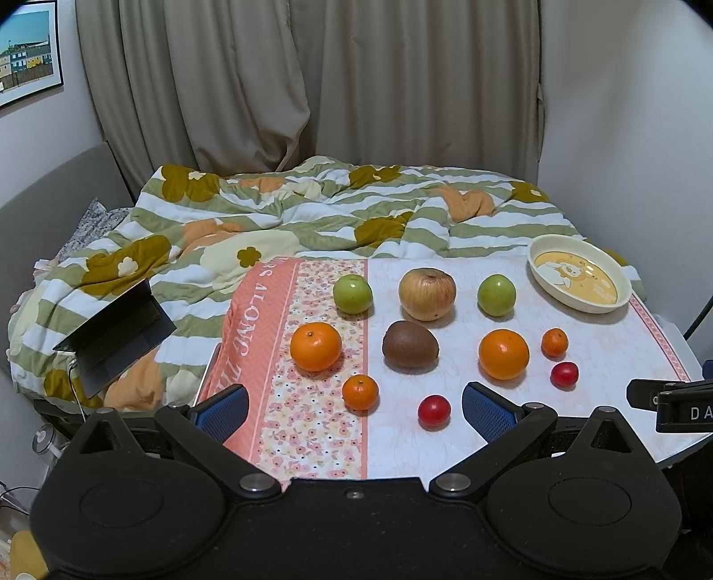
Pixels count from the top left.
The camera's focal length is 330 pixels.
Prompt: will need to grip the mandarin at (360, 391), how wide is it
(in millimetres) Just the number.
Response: 36

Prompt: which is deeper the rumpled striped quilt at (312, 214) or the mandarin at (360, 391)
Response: rumpled striped quilt

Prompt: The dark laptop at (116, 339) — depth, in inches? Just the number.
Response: 27.4

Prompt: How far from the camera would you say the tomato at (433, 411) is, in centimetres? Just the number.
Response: 30.7

